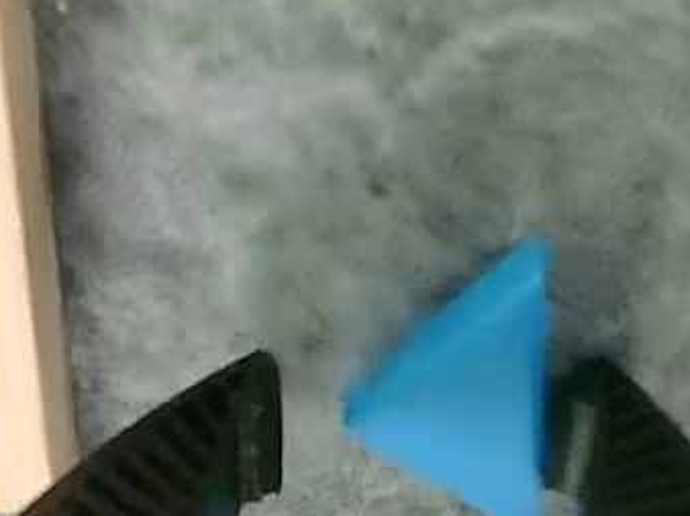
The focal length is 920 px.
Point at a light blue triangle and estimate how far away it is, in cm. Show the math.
Location: (466, 398)
Edges: (352, 386), (546, 389)
Apparent size = √((546 − 352)² + (389 − 386)²) = 194 px
Actual size ≈ 2.5 cm
Depth = focal length × actual size ÷ apparent size = 920 × 2.5 ÷ 194 = 11.9 cm
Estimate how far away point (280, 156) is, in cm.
10.4
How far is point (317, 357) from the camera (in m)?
0.12
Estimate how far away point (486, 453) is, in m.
0.11
